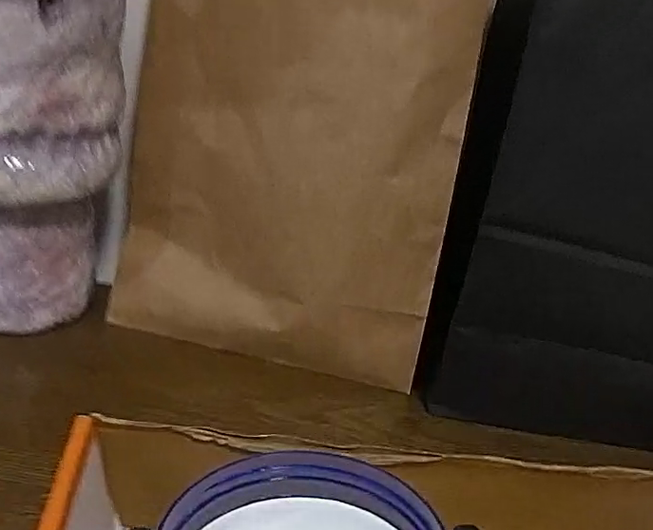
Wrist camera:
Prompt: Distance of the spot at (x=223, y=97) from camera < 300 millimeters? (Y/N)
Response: N.

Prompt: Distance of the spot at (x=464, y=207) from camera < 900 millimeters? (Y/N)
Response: Y.

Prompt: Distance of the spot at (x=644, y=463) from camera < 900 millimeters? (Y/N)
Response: Y.

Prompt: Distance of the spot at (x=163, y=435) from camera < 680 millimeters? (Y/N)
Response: Y.

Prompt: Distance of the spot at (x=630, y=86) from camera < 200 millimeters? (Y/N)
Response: N.

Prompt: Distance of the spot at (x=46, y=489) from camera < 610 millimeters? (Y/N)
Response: Y.

